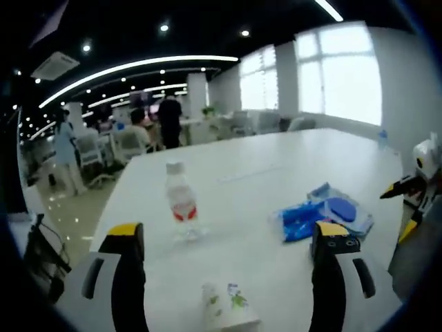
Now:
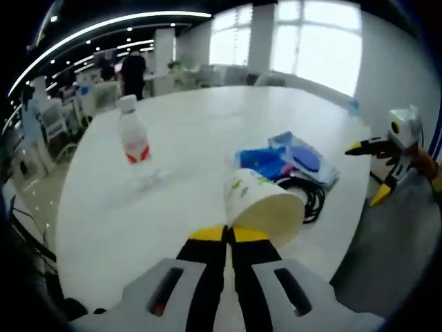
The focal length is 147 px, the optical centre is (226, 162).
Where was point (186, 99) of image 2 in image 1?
[224, 150]
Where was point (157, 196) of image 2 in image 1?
[200, 252]
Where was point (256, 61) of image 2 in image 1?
[286, 105]
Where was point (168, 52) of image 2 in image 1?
[201, 97]
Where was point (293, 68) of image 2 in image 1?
[321, 107]
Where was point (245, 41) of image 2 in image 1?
[273, 84]
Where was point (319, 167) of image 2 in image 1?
[355, 216]
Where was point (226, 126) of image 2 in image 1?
[265, 181]
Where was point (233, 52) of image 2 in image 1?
[263, 97]
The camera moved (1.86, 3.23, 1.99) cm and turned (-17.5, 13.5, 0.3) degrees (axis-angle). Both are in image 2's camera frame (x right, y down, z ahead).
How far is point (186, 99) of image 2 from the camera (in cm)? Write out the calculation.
In image 1: (224, 150)
Lens distortion: too large to triangulate
Depth ≈ 77.9 cm
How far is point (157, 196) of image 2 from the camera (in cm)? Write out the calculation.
In image 1: (200, 252)
Lens distortion: too large to triangulate
Depth ≈ 24.9 cm
